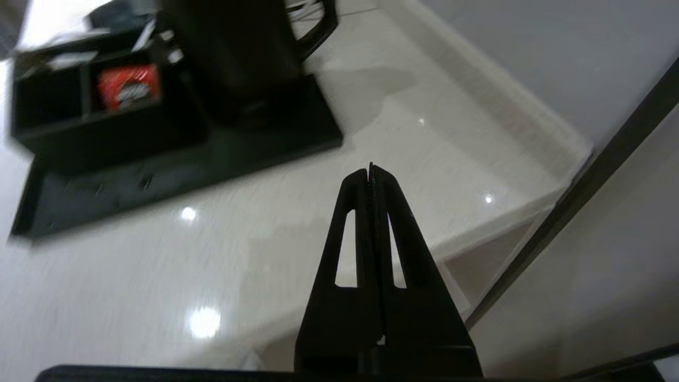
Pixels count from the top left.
| more distant of the point at (588,95) / the point at (577,227) | The point at (577,227) |
| camera range to the point at (498,170) | 352 millimetres |
| the point at (144,272) camera depth | 317 millimetres |
| the point at (100,229) range from camera | 350 millimetres |
| the point at (94,123) camera range | 356 millimetres |
| the point at (100,229) to the point at (434,195) straight line | 343 millimetres |
| camera depth of the point at (434,195) | 339 millimetres |
